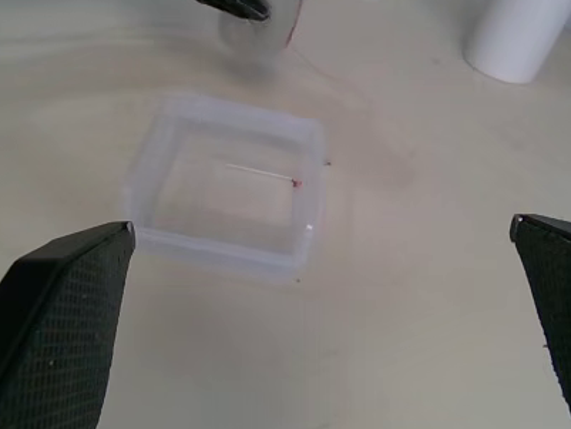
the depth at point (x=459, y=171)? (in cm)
Approximately 41.3 centimetres.

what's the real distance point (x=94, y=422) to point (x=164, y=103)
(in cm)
Roughly 34.8 centimetres.

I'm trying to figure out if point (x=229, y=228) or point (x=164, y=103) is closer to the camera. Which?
Point (x=229, y=228) sits closer.

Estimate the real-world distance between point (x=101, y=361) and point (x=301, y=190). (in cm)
Somewhere around 28.6 centimetres.

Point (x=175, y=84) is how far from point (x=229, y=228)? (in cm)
I get 15.2 centimetres.

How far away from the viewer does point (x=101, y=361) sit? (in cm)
Estimated at 8.5 centimetres.

